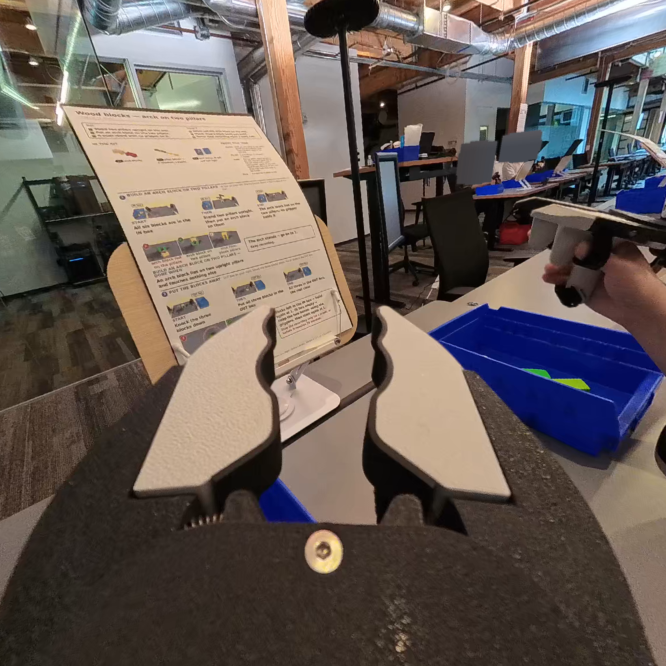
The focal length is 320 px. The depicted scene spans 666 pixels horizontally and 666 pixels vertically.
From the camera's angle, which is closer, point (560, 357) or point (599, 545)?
point (599, 545)

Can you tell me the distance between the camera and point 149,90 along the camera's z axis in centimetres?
336.3

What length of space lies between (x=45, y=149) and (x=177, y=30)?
3.23m

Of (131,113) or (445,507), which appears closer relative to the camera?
(445,507)

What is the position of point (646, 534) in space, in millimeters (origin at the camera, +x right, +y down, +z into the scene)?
(333, 214, 347)

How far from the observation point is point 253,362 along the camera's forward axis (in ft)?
0.31

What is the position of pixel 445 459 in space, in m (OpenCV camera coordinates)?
(0.024, 0.027, 0.069)

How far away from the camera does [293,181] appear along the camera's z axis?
539mm

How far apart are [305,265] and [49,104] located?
6.31 meters

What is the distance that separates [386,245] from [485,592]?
108.3 centimetres

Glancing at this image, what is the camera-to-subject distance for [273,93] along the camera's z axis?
274.4cm

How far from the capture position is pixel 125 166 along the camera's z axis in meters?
0.41

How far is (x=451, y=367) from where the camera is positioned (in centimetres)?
9.5

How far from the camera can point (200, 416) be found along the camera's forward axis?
7.6 cm

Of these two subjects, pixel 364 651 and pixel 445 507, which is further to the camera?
pixel 445 507

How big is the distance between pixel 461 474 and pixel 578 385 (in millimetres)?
624

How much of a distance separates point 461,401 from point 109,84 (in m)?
4.47

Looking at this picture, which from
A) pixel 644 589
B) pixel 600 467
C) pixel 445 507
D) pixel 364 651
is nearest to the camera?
pixel 364 651

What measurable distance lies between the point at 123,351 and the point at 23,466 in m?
1.31

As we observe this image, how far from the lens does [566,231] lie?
346 mm

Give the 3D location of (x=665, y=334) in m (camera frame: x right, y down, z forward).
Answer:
(0.362, 0.001, 0.353)

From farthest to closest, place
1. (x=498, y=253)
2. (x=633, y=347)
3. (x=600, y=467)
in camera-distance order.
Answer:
(x=498, y=253)
(x=633, y=347)
(x=600, y=467)

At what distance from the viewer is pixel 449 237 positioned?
1.51m
